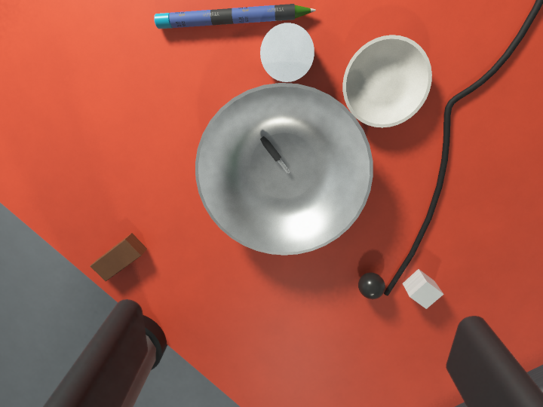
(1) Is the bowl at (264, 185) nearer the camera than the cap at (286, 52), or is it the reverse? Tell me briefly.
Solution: That's the cap.
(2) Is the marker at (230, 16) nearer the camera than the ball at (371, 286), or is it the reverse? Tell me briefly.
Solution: That's the marker.
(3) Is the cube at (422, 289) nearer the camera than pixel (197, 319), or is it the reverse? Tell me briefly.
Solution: That's the cube at (422, 289).
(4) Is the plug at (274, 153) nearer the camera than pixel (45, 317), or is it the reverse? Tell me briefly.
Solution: That's the plug at (274, 153).
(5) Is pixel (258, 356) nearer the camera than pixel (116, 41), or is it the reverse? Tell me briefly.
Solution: That's pixel (116, 41).
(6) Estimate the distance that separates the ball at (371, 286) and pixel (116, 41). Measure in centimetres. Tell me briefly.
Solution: It's about 36.4 centimeters.
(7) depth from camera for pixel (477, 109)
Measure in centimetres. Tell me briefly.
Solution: Estimated at 32.2 centimeters.
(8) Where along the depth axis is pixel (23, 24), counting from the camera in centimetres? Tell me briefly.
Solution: 32.0 centimeters, roughly.
